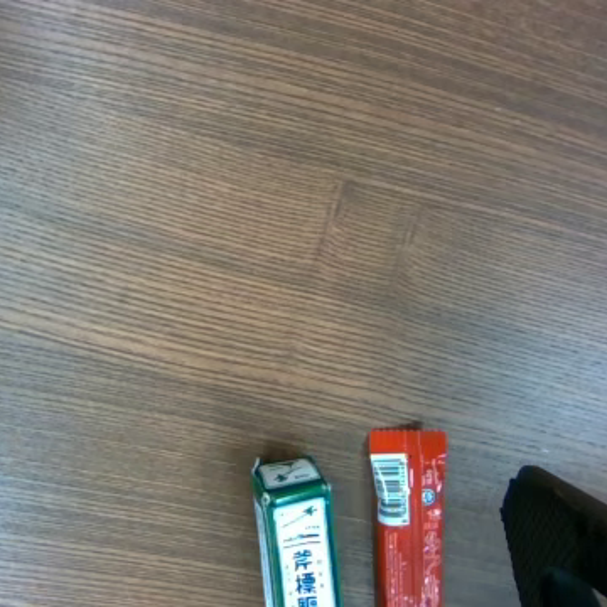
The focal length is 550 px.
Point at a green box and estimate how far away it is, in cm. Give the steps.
Pixel: (294, 503)
Edge pixels: (259, 537), (333, 529)
Size in the image = √((333 - 259)² + (537 - 529)²) = 74 px
Real size ≈ 3.1 cm
Depth = focal length × real size / size in the image = 550 × 3.1 / 74 = 23.0 cm
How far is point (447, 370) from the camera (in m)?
0.252
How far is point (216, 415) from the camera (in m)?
0.243
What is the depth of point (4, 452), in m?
0.235
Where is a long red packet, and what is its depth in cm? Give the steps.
Pixel: (407, 452)
Edge pixels: (378, 518), (442, 518)
Size in the image = 442 - 378 = 64 px
Real size ≈ 3.0 cm
Depth = focal length × real size / size in the image = 550 × 3.0 / 64 = 25.8 cm
